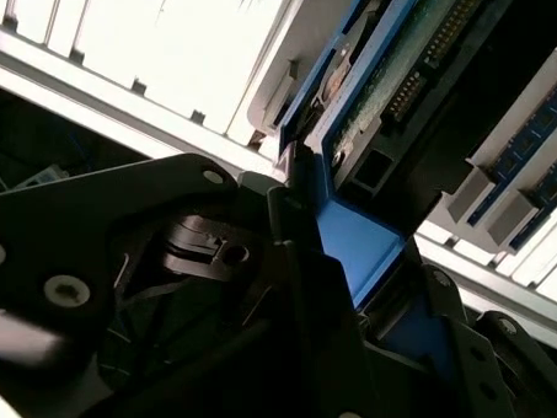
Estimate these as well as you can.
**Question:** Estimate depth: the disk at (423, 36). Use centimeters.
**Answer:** around 12.0 centimeters

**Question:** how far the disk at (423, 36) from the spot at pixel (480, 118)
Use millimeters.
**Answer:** around 27 millimeters

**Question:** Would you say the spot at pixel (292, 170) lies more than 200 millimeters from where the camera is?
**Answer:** no

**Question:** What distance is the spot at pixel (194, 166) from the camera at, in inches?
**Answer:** around 4.4 inches

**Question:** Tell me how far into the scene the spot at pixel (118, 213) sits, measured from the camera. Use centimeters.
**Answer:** around 8.6 centimeters

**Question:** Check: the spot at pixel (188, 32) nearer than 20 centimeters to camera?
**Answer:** no

